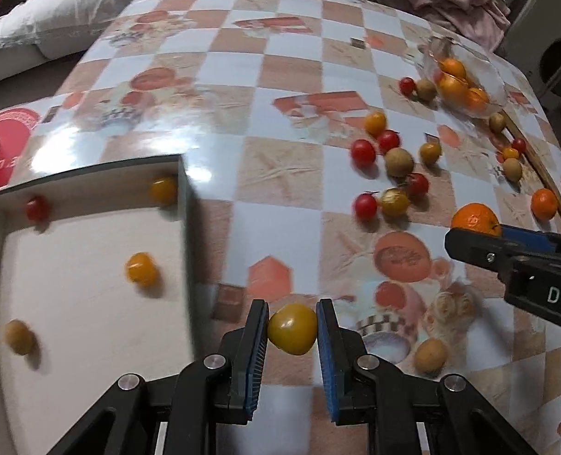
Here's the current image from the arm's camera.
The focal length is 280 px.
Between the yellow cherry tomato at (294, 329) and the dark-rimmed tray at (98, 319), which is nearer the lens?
The yellow cherry tomato
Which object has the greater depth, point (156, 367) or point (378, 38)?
Point (378, 38)
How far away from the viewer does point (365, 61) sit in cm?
About 29.3 cm
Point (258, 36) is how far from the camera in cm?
About 29.3 cm
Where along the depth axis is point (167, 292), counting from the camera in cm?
About 17.6 cm
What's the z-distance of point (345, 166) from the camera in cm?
About 22.9 cm
